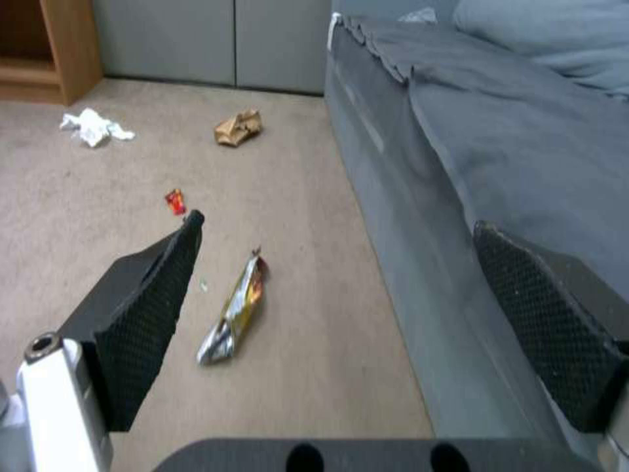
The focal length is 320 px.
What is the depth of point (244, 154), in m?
0.993
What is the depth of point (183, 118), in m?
1.142
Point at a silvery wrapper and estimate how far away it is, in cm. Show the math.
Location: (236, 311)
Endpoints: (209, 364), (264, 262)
Size in pixels = √((264 − 209)² + (364 − 262)²) = 116 px
True size ≈ 19.3 cm
Depth = focal length × true size / size in pixels = 320 × 19.3 / 116 = 53.2 cm
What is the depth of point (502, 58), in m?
0.708
